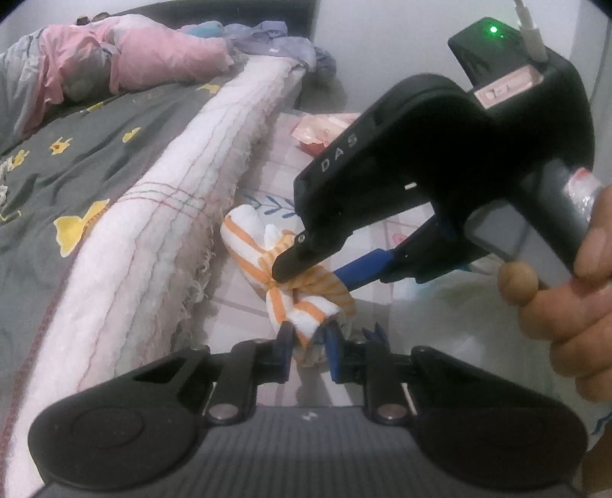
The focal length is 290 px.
In this picture, how far from the camera is the spot at pixel column 256, row 174?
Answer:
33.0 cm
What's the depth of the spot at pixel column 148, row 80 in this frame?
Answer:
53.5 cm
please estimate depth for the spot at pixel column 94, row 356
Answer:
10.2 cm
Give me the range from the camera to the spot at pixel column 298, row 383.
Answer:
17.6 cm
